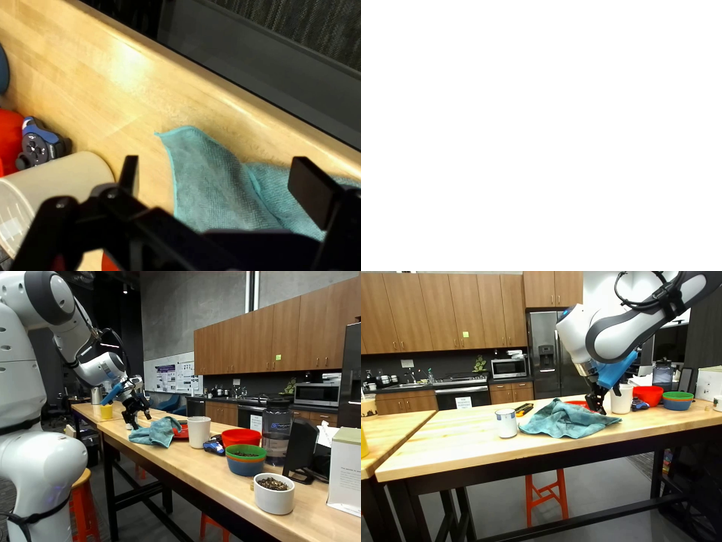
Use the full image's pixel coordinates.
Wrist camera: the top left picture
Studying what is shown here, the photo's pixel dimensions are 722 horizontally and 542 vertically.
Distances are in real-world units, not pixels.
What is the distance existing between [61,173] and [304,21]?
1.133 meters

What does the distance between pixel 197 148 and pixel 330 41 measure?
42.47 inches

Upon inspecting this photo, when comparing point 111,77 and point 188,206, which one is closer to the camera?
point 188,206

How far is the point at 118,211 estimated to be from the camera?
0.330ft

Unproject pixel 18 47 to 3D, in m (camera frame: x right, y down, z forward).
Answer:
(-0.234, -0.127, 0.386)

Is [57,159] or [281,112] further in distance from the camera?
[57,159]

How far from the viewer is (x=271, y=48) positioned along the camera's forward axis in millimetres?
1200

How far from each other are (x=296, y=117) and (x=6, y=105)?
1.440ft

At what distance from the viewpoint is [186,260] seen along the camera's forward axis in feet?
0.241

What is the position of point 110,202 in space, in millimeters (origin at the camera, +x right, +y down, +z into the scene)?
(-27, 26, 106)

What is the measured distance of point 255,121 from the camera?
242 mm

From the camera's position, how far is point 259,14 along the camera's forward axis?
118.0 cm

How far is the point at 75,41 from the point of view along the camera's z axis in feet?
1.068

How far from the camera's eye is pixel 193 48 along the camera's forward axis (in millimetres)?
1357

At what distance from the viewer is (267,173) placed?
243mm

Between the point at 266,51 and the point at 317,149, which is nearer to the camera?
the point at 317,149

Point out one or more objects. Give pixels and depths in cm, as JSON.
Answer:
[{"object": "blue-black controller", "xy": [40, 144], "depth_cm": 35.2}]

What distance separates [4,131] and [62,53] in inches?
5.63
